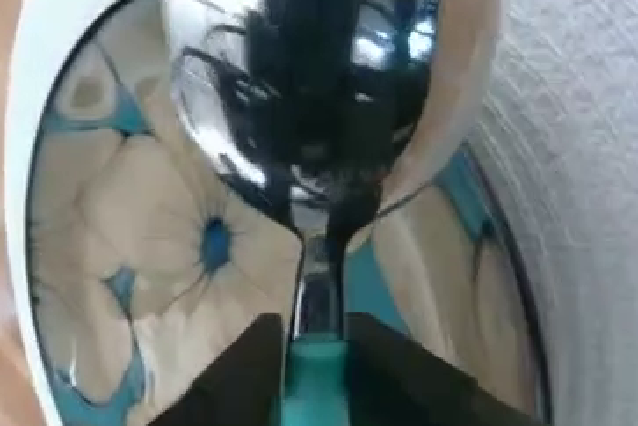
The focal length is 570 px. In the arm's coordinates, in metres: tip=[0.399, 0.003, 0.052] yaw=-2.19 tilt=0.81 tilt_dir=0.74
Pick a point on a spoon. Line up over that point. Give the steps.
Spoon: at (310, 379)
Going straight down, the gripper lands at: (413, 293)
Offset right in the picture ≈ 0.012 m (as if seen from straight overhead; perspective puts the point's pixel left of the landing spot)
Offset up in the picture ≈ -0.001 m
Picture right, in the arm's axes = (cos(yaw), sin(yaw)) = (cos(-2.19), sin(-2.19)) = (-0.580, -0.814)
Picture up, in the arm's axes = (-sin(yaw), cos(yaw)) = (0.814, -0.580)
Move = offset right × picture right + offset up × picture up = 0.012 × (-0.580, -0.814) + (-0.001) × (0.814, -0.580) = (-0.008, -0.009) m
Goal = tip + move = (0.399, 0.003) + (-0.008, -0.009) = (0.391, -0.006) m
Length of the move = √((-0.008)² + (-0.009)²) = 0.012 m
Lined up already (within 0.02 m)? 0.012 < 0.02, so yes
